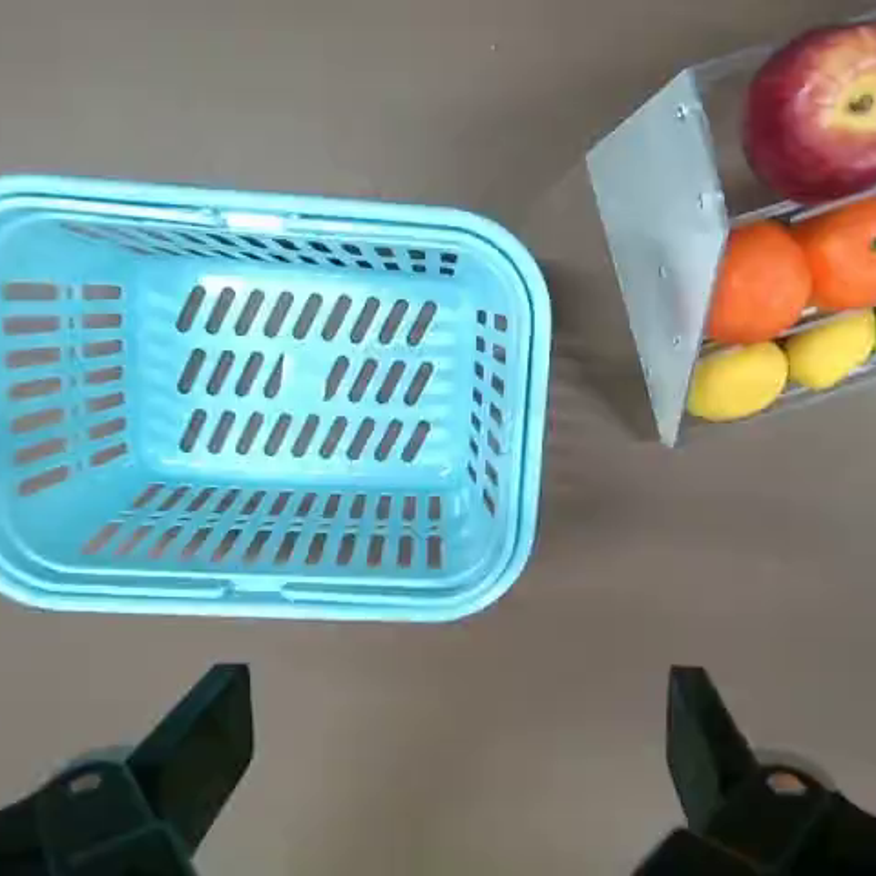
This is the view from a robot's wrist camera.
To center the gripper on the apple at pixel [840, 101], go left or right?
Right.
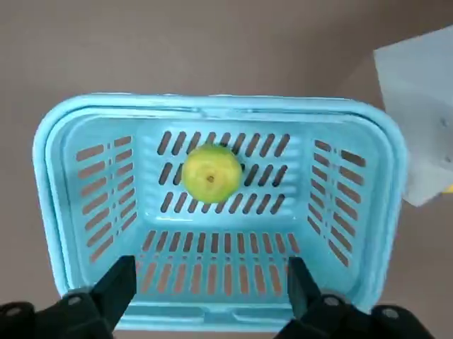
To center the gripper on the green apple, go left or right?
Left.
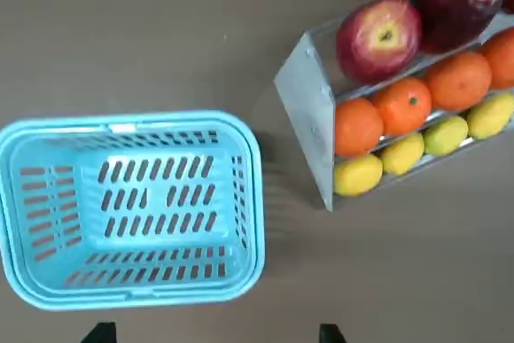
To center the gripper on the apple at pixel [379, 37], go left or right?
Right.
